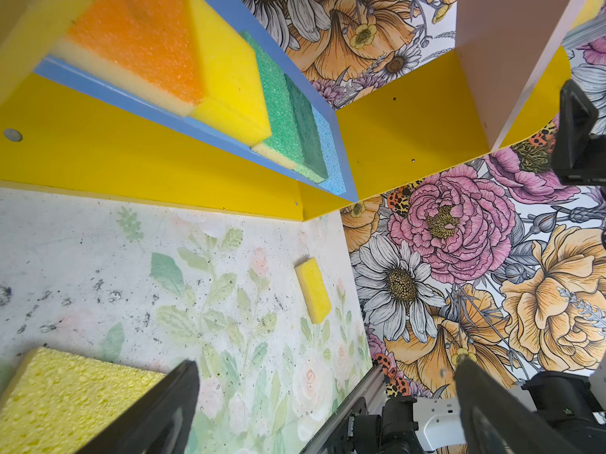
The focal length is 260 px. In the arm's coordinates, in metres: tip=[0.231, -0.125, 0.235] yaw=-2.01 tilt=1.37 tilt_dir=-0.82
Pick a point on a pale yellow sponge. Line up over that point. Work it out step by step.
Pale yellow sponge: at (68, 394)
Spot straight below the gripper: (36, 415)
Offset right in the picture ≈ 0.012 m
Offset up in the picture ≈ 0.013 m
Picture right, in the arm's axes = (cos(yaw), sin(yaw)) = (cos(-2.01), sin(-2.01)) = (-0.425, -0.905)
Picture up, in the arm's axes = (-sin(yaw), cos(yaw)) = (0.905, -0.425)
Move = offset right × picture right + offset up × picture up = 0.012 × (-0.425, -0.905) + 0.013 × (0.905, -0.425) = (0.007, -0.016) m
New position = tip + move = (0.231, -0.125) + (0.007, -0.016) = (0.238, -0.141) m
Length of the move = √(0.007² + (-0.016)²) = 0.017 m
Lined up before moving (within 0.02 m)? 0.017 < 0.02, so yes
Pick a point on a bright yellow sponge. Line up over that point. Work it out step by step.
Bright yellow sponge: at (232, 110)
Spot straight below the gripper: (36, 415)
Offset right in the picture ≈ -0.035 m (measured in the arm's xy plane; from this camera angle, the point appears right of the landing spot)
Offset up in the picture ≈ 0.165 m
Picture right, in the arm's axes = (cos(yaw), sin(yaw)) = (cos(-2.01), sin(-2.01)) = (-0.425, -0.905)
Picture up, in the arm's axes = (-sin(yaw), cos(yaw)) = (0.905, -0.425)
Move = offset right × picture right + offset up × picture up = -0.035 × (-0.425, -0.905) + 0.165 × (0.905, -0.425) = (0.164, -0.038) m
New position = tip + move = (0.231, -0.125) + (0.164, -0.038) = (0.395, -0.163) m
Length of the move = √(0.164² + (-0.038)²) = 0.168 m
Lined up before moving (within 0.02 m)? 0.168 ≥ 0.02, so no
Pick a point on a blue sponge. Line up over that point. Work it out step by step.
Blue sponge: at (334, 183)
Spot straight below the gripper: (36, 415)
Offset right in the picture ≈ 0.149 m
Offset up in the picture ≈ 0.270 m
Picture right, in the arm's axes = (cos(yaw), sin(yaw)) = (cos(-2.01), sin(-2.01)) = (-0.425, -0.905)
Picture up, in the arm's axes = (-sin(yaw), cos(yaw)) = (0.905, -0.425)
Move = offset right × picture right + offset up × picture up = 0.149 × (-0.425, -0.905) + 0.270 × (0.905, -0.425) = (0.181, -0.250) m
New position = tip + move = (0.231, -0.125) + (0.181, -0.250) = (0.412, -0.375) m
Length of the move = √(0.181² + (-0.250)²) = 0.309 m
Lined up before moving (within 0.02 m)? 0.309 ≥ 0.02, so no
